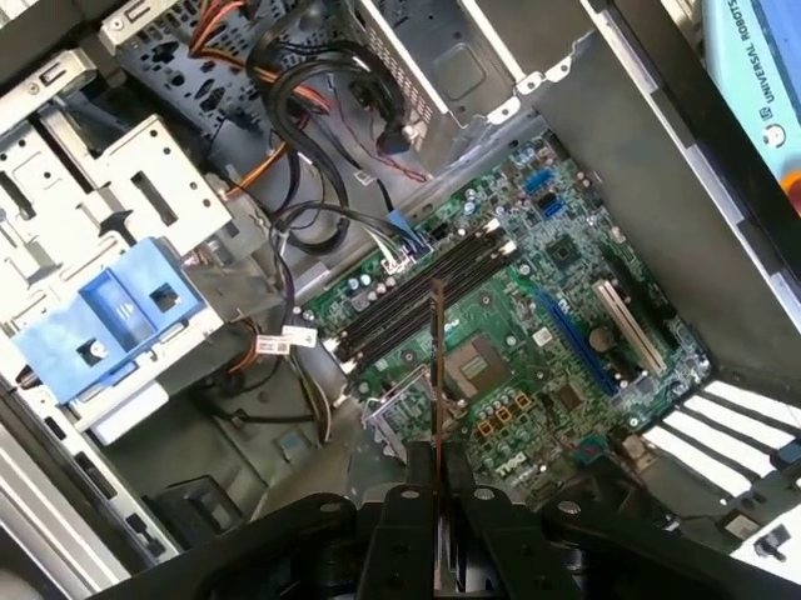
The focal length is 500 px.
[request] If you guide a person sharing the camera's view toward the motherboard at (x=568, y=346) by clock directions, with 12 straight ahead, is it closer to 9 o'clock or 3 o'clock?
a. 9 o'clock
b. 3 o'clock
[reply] b. 3 o'clock
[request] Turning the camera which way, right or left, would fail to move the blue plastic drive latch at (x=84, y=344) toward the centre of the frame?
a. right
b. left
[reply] a. right
